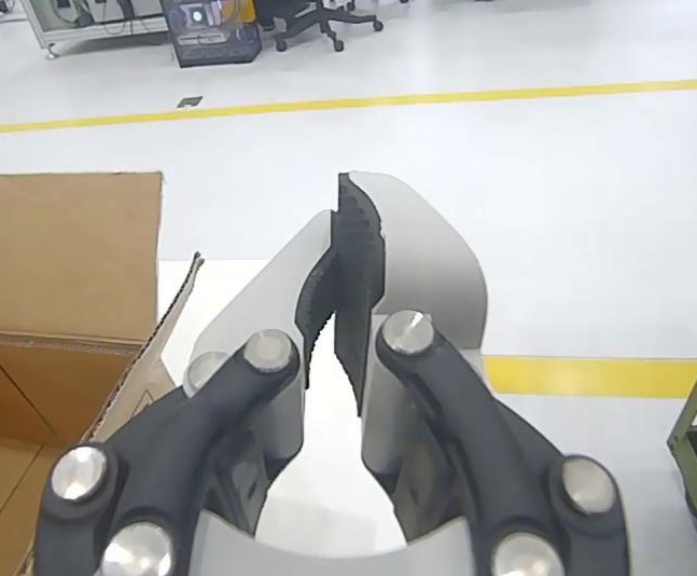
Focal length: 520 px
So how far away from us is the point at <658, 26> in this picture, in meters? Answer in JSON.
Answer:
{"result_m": 2.507}
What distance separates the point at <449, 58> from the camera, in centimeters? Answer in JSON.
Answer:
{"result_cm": 251.8}
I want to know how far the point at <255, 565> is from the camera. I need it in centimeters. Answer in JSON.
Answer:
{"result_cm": 6.4}
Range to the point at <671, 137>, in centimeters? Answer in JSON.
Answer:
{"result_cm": 179.4}
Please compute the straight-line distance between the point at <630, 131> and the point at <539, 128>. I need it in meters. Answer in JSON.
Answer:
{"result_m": 0.332}
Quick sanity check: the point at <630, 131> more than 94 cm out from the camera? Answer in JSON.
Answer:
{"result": true}
